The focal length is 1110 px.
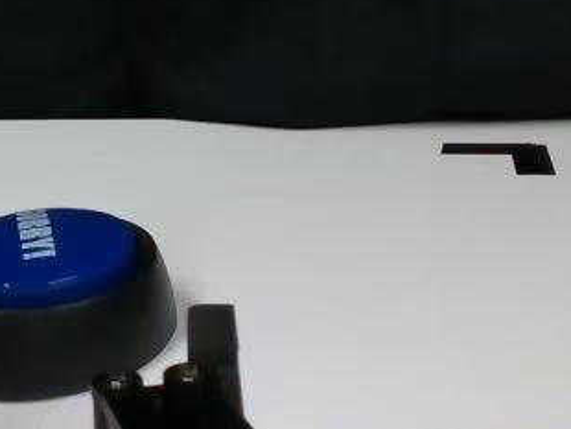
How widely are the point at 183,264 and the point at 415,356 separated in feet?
0.35

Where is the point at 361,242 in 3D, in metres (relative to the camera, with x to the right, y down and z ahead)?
(0.029, 0.011, 0.437)

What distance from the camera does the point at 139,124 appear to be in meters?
0.59

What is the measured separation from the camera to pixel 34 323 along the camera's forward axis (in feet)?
1.08

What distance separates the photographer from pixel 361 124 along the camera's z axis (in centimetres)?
56.6

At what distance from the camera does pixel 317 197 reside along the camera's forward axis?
0.48 m

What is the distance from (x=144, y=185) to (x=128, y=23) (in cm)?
12.7

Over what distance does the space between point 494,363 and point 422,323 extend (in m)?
0.03

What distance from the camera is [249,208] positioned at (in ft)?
1.55

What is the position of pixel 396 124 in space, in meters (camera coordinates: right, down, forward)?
(0.056, -0.046, 0.567)

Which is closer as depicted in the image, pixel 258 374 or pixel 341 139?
pixel 258 374

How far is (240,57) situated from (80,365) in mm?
264

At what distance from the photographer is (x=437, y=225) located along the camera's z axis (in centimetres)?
45.0

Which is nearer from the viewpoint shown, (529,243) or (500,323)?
(500,323)

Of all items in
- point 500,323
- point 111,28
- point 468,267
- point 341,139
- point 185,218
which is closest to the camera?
point 500,323

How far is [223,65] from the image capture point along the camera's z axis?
22.43 inches

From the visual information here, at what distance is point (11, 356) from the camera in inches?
13.03

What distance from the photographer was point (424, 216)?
45.8 cm

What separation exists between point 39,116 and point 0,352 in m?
0.30

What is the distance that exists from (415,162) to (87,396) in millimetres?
229

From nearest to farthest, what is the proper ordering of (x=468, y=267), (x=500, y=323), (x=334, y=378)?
1. (x=334, y=378)
2. (x=500, y=323)
3. (x=468, y=267)

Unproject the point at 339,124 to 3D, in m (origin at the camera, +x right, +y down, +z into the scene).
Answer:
(0.027, -0.046, 0.566)
